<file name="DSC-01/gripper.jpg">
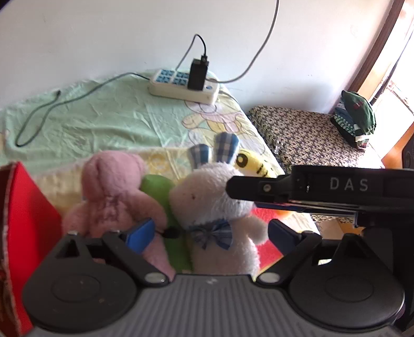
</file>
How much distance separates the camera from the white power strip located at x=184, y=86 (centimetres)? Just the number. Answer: 42.2
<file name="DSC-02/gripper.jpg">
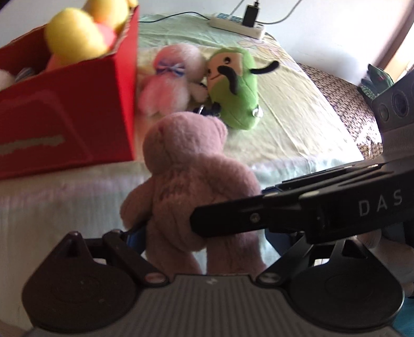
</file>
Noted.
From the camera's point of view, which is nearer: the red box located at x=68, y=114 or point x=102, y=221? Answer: red box located at x=68, y=114
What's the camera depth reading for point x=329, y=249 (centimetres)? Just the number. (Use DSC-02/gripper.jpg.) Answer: 7.8
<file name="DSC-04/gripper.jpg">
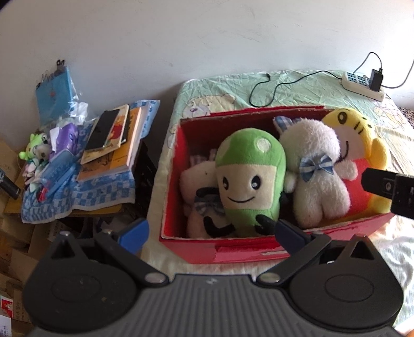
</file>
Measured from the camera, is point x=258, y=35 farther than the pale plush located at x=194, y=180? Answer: Yep.
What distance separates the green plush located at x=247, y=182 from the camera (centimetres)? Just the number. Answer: 18.2
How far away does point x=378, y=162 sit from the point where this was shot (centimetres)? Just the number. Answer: 16.9
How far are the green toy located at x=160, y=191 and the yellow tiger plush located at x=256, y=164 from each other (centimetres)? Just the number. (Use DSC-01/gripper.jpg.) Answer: 12.0
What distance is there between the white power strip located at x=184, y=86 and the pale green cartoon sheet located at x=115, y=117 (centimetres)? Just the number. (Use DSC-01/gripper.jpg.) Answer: 16.8
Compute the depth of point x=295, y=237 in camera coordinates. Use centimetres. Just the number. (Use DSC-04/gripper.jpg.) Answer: 10.2
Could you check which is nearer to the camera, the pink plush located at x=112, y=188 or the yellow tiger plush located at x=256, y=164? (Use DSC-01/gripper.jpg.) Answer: pink plush
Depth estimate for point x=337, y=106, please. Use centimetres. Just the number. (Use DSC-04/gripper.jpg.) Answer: 44.3
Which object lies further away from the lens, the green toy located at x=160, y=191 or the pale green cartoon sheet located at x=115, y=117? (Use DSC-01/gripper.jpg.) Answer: pale green cartoon sheet
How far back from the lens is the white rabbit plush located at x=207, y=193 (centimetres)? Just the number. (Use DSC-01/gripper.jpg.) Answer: 15.7
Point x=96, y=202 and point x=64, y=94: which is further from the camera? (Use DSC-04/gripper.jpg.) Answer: point x=64, y=94
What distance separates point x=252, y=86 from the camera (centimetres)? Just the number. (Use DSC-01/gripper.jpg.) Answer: 69.9
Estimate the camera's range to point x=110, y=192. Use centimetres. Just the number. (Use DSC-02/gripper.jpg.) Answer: 18.6
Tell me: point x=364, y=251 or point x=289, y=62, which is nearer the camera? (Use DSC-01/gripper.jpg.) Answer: point x=364, y=251
